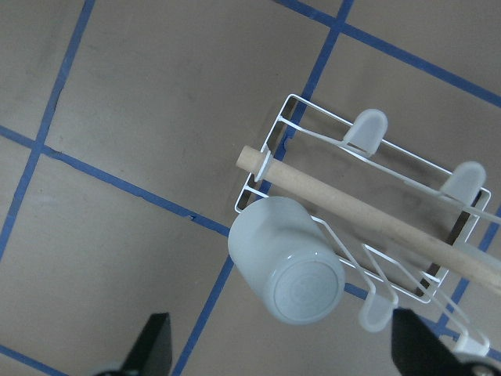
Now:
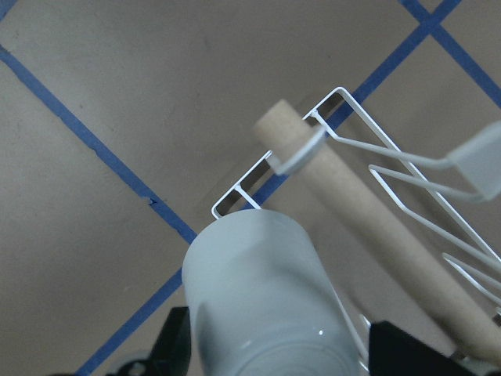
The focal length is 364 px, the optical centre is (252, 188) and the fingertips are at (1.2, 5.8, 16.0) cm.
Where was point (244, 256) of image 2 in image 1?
[261, 228]
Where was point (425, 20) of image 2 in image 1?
[333, 24]
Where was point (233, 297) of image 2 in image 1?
[262, 253]
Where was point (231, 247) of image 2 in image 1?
[253, 228]
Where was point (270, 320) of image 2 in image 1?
[284, 257]
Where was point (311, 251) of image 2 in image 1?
[302, 214]
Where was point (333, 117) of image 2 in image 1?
[294, 115]
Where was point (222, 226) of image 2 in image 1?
[244, 216]
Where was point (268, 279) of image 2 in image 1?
[276, 235]
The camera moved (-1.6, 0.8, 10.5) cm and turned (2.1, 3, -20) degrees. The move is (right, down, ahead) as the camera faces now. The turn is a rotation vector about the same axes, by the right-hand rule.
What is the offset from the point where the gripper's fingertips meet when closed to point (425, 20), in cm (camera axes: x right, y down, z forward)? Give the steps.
Match in image 1: (333, 24)
Lens distortion: small
Corrected for the turn = (333, 24) rotated by (-2.1, -3, 20) degrees = (360, 75)
Disparity in x = 360 - 425 = -65 px
Pixels from centre = 360 - 252 = 108 px
Depth = (focal length · move right - pixels from centre · move ahead) / disparity = (364 · (-1.6) - 108 · 10.5) / (-65) = (-582.4 - 1134) / (-65) = -1716.4 / (-65) = 26.4 cm
Right of the camera = (x - centre x) · depth / focal length = (425 - 252) · 26.4 / 364 = 12.5 cm
Down from the camera = (y - centre y) · depth / focal length = (20 - 188) · 26.4 / 364 = -12.2 cm
Offset = (right, down, depth) - fingertips = (12.5, -12.2, 26.4) - (1.2, 5.8, 16.0) = (11.3, -18.0, 10.4) cm
Between the fingers? no
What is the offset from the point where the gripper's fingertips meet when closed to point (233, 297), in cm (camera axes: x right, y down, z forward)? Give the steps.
Match in image 1: (262, 253)
Lens distortion: small
Corrected for the turn = (262, 253) rotated by (-2.1, -3, 20) degrees = (218, 263)
Disparity in y = 263 - 297 = -34 px
Pixels from centre = 263 - 188 = 75 px
Depth = (focal length · move down - pixels from centre · move ahead) / disparity = (364 · 0.8 - 75 · 10.5) / (-34) = (291.2 - 787.5) / (-34) = -496.3 / (-34) = 14.6 cm
Right of the camera = (x - centre x) · depth / focal length = (233 - 252) · 14.6 / 364 = -0.8 cm
Down from the camera = (y - centre y) · depth / focal length = (297 - 188) · 14.6 / 364 = 4.4 cm
Offset = (right, down, depth) - fingertips = (-0.8, 4.4, 14.6) - (1.2, 5.8, 16.0) = (-2.0, -1.4, -1.4) cm
Between the fingers? maybe
